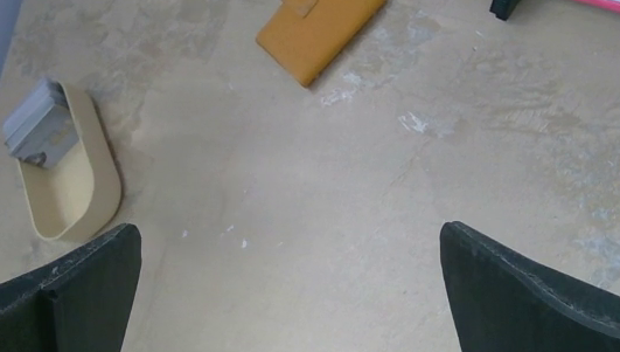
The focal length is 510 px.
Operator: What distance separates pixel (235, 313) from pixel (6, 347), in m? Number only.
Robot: 0.380
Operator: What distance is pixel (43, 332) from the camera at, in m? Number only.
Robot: 0.090
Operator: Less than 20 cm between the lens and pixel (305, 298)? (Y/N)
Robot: N.
